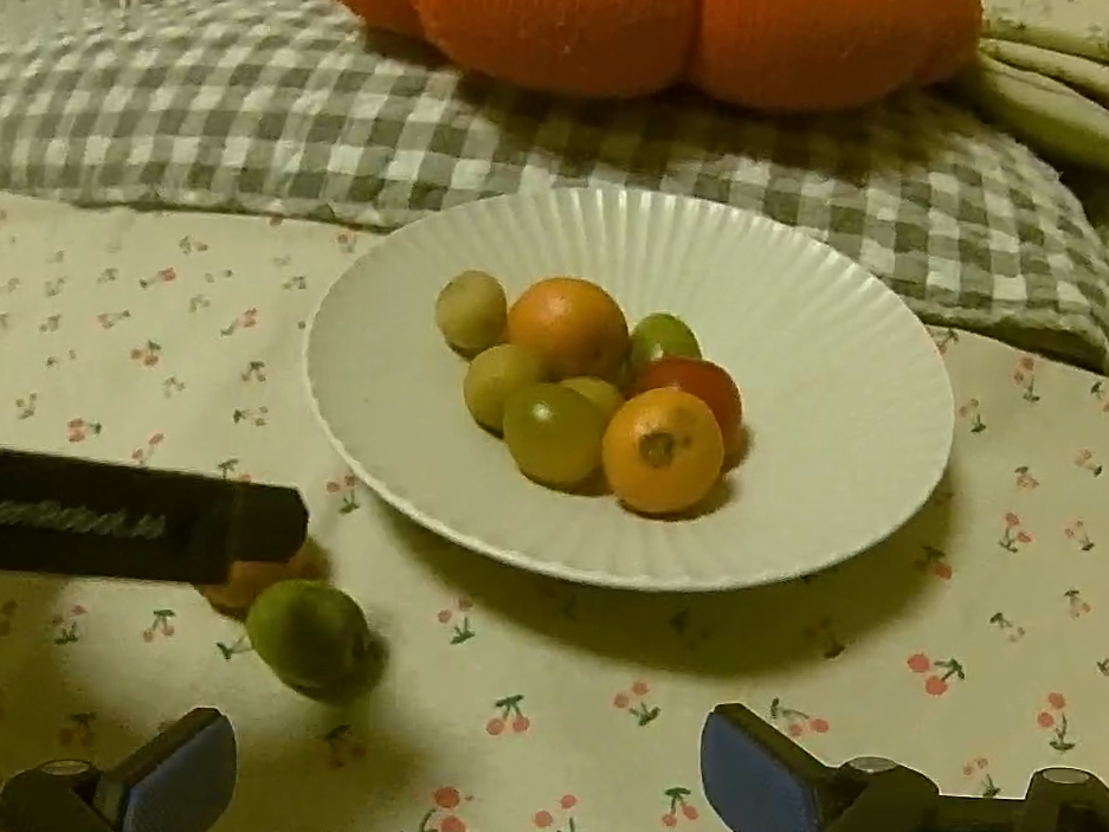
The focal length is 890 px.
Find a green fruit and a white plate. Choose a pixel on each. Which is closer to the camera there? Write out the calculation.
Green fruit: at (550, 424), depth ≈ 25.4 cm
White plate: at (839, 376), depth ≈ 28.5 cm
Compare the depths: 25.4 < 28.5
Closer: green fruit
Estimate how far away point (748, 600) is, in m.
0.247
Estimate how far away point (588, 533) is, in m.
0.234
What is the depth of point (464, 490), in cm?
24.3
